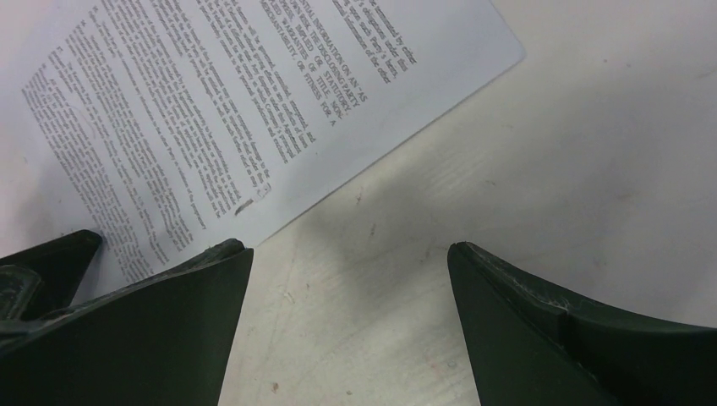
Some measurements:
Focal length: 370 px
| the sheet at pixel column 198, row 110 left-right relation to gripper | left |
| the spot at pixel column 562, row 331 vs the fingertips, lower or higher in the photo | lower |
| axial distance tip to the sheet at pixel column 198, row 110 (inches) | 3.4 |
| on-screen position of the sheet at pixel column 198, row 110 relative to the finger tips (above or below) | above |
